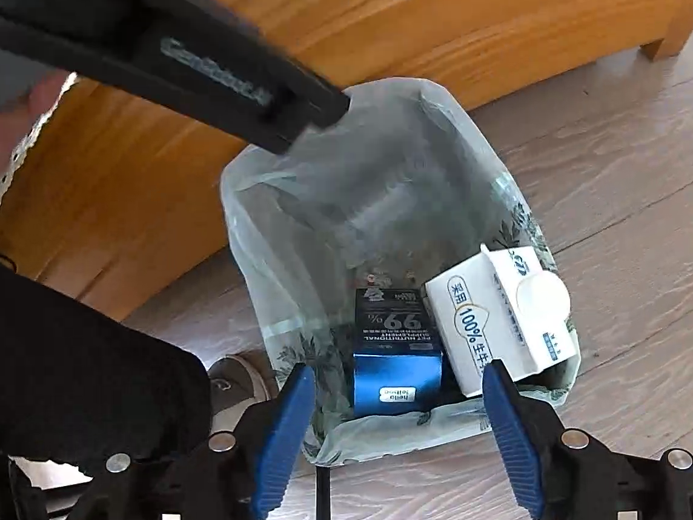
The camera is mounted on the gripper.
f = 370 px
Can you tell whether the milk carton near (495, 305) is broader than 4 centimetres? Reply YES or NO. YES
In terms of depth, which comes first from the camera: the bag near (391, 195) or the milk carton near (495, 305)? The milk carton
